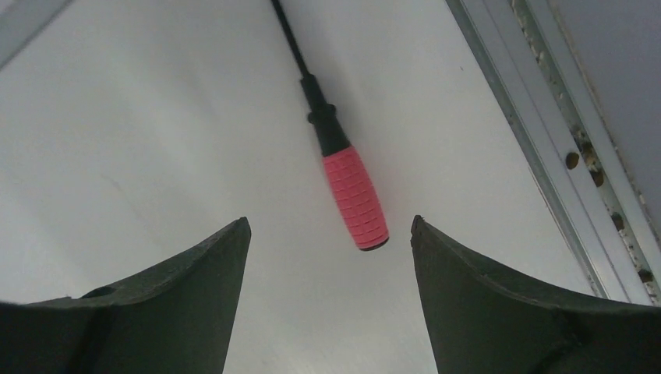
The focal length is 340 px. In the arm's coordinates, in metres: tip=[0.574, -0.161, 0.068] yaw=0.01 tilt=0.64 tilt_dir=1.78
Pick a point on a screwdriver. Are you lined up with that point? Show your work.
Screwdriver: pixel (354, 194)
Going straight down, the gripper lands at: (339, 203)
Gap right in the picture ≈ 0.008 m
Gap up in the picture ≈ 0.005 m
Picture right, in the arm's axes = (cos(yaw), sin(yaw)) = (cos(0.01), sin(0.01)) = (1.000, 0.010)
Picture up, in the arm's axes = (-sin(yaw), cos(yaw)) = (-0.010, 1.000)
Move = gap right × picture right + gap up × picture up = 0.008 × (1.000, 0.010) + 0.005 × (-0.010, 1.000) = (0.008, 0.005) m
Target = tip + move = (0.574, -0.161) + (0.008, 0.005) = (0.582, -0.156) m
Length of the move = √(0.008² + 0.005²) = 0.009 m
Lined up (within 0.02 m)? 0.009 < 0.02, so yes
